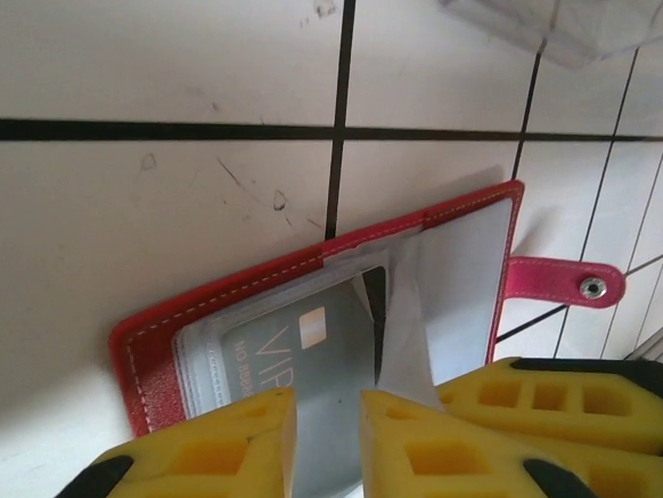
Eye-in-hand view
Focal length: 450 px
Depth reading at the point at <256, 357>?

11.6 centimeters

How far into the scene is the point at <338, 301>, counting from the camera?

13.1 centimeters

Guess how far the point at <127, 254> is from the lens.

9.5 centimeters

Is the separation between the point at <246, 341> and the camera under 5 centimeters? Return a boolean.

False

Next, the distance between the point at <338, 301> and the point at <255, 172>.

4.5 centimeters

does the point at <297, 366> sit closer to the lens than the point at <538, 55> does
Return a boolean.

True

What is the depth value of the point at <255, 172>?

11.0 centimeters

